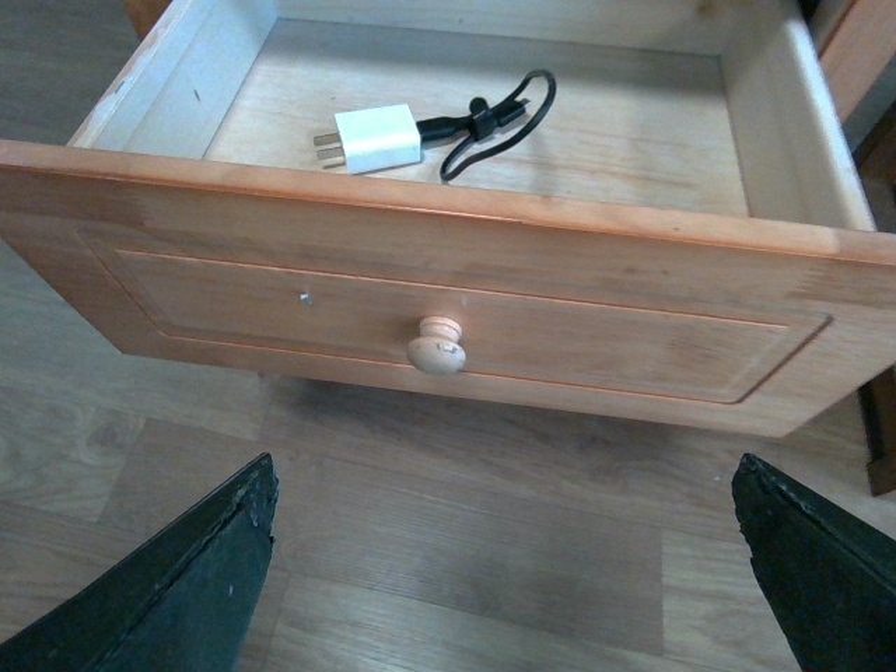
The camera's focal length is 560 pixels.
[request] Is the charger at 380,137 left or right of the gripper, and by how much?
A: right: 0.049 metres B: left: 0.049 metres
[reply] B
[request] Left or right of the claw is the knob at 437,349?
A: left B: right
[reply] A
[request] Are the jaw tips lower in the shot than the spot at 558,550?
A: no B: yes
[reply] A
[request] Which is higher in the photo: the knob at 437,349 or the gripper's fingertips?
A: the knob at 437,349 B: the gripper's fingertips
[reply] A
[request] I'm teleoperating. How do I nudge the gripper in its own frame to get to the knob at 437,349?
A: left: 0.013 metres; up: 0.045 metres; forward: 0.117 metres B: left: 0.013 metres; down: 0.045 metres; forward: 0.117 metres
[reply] B
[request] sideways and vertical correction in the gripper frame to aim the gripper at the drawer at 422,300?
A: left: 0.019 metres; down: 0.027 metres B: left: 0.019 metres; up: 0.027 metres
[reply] A
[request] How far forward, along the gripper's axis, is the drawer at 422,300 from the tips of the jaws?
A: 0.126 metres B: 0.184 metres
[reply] A
